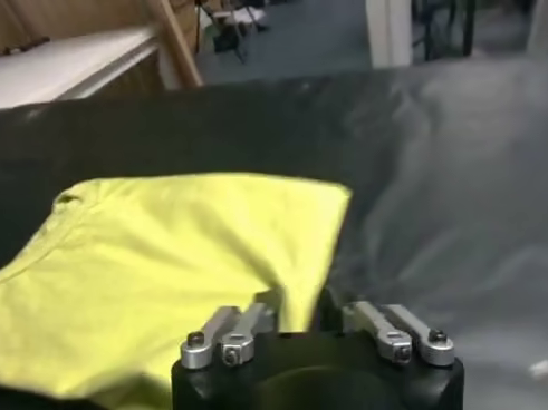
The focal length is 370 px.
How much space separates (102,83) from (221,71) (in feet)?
7.652

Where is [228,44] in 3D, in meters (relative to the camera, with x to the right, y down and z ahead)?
(-0.449, -1.589, 3.648)

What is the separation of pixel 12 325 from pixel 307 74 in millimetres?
2692

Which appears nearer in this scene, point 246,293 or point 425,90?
point 246,293

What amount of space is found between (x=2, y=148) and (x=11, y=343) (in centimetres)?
49.2

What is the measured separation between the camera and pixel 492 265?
0.756 ft

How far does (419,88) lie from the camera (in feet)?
1.403

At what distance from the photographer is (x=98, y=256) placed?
0.291m

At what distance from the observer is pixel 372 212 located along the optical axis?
294 millimetres

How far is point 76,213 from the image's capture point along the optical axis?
1.172 feet

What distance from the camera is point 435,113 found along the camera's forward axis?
37.9 centimetres

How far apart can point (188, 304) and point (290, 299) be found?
72 mm

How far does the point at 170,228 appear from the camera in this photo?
29.5cm

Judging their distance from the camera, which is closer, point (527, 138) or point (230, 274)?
point (230, 274)

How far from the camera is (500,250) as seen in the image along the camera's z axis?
237 millimetres

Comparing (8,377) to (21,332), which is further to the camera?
(21,332)

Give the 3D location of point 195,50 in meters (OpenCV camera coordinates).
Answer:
(-0.803, -1.591, 3.821)

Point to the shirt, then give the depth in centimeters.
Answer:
(152, 269), 27.6 centimeters
